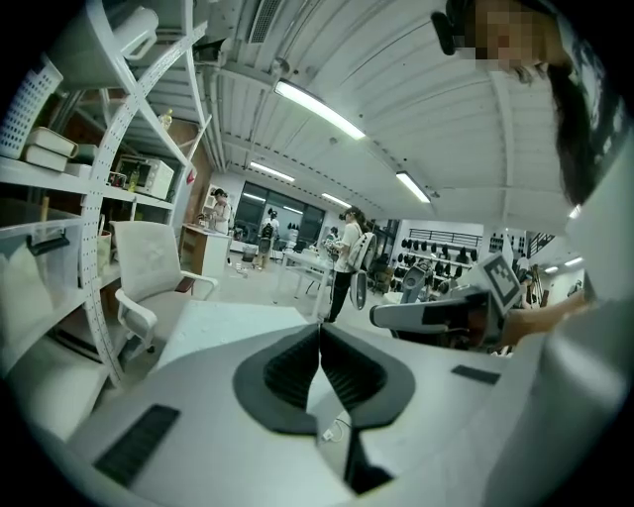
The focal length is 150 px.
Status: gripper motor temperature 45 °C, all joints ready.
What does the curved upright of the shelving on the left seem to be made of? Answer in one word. Metal
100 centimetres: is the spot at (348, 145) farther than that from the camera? yes
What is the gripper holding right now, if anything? Nothing, it looks empty.
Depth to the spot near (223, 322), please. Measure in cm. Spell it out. forty-four centimetres
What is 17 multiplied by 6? It is 102.
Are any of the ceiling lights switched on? Yes, several of the ceiling lights are on.
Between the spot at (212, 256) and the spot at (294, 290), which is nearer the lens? the spot at (212, 256)
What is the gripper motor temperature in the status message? The gripper motor temperature is 45 °C.
